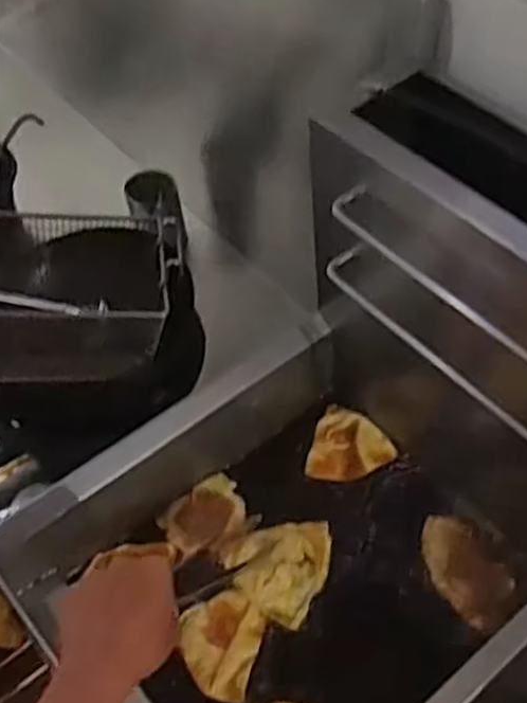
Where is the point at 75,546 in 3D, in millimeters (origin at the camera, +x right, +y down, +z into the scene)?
(-187, 197, 777)

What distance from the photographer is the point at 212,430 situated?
88.8 centimetres

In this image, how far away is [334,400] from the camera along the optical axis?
0.92 metres

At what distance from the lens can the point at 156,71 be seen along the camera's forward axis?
1.68 meters

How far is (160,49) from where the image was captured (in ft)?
5.43

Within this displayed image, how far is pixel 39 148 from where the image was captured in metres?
1.74

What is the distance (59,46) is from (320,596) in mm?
1338

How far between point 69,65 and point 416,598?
1372mm

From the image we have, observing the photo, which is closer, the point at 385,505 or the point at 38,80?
the point at 385,505

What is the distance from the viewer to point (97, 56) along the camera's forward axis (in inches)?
65.90

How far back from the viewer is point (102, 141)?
174.8 cm

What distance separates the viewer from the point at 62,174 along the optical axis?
176.9cm

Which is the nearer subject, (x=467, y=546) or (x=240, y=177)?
(x=467, y=546)

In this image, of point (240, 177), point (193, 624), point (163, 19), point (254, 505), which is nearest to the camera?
point (193, 624)

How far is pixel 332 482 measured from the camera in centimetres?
85.1

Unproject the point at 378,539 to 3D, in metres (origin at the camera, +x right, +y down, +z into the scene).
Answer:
(0.122, 0.199, 0.797)

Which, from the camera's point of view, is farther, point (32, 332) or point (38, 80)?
point (38, 80)

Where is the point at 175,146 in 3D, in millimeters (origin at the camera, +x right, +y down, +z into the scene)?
(-166, -388, 1518)

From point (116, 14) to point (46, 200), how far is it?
42.1 centimetres

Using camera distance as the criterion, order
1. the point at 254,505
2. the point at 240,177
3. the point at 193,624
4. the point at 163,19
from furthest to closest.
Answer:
the point at 163,19
the point at 240,177
the point at 254,505
the point at 193,624

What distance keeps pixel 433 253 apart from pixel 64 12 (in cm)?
119.9

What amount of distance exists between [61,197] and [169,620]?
1411 mm

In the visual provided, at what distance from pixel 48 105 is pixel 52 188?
0.17 meters
